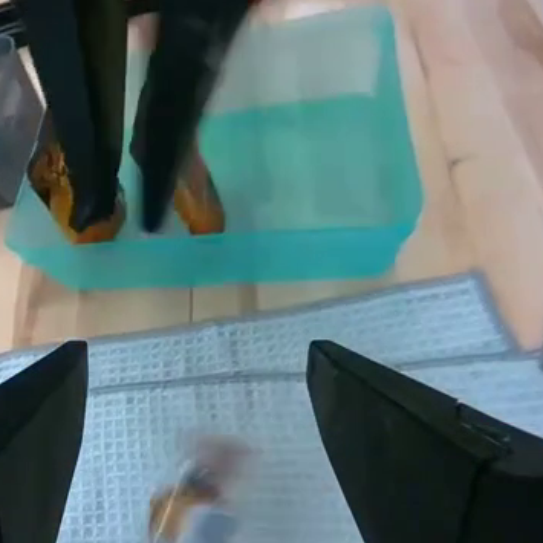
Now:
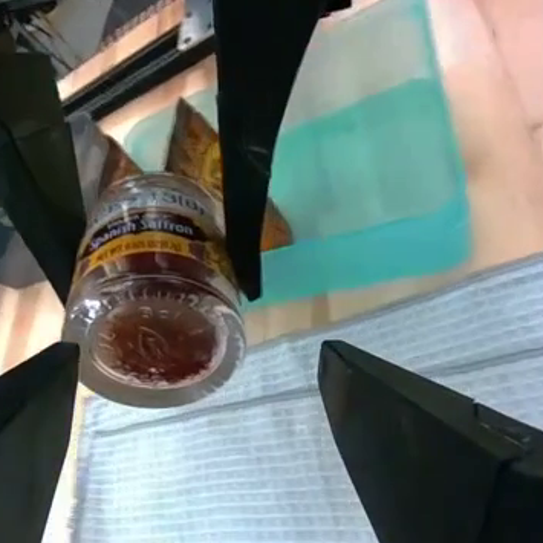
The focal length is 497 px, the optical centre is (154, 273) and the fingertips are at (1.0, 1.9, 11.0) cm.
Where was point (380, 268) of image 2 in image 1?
[310, 267]
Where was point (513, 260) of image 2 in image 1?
[429, 278]
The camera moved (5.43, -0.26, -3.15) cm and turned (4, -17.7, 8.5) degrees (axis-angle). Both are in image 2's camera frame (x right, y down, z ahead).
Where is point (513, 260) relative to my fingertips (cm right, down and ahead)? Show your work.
Same point in image 1: (429, 278)
Lens distortion: small
With the camera's turn undone = (429, 278) rotated by (-4, 17.7, -8.5) degrees = (680, 254)
Shift in x = 680 - 513 = 167 px
Pixels from centre = 680 - 154 = 526 px
Depth = (focal length * move right - pixels from centre * move ahead) / shift = (497 * 5.43 - 526 * (-3.15)) / 167 = (2698.71 - (-1656.9)) / 167 = 4355.61 / 167 = 26.1 cm
Right of the camera: about 19.1 cm
Down from the camera: about -0.7 cm
Offset = (right, down, depth) - fingertips = (19.1, -0.7, 26.1) - (1.0, 1.9, 11.0) = (18.1, -2.6, 15.1) cm
Between the fingers? no
